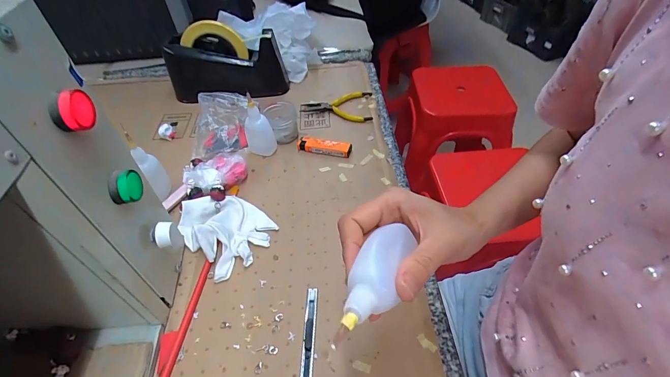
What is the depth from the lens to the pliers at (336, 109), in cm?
59.1
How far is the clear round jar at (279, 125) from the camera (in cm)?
55.1
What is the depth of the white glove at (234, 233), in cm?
42.2
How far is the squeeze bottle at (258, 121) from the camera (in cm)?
50.2
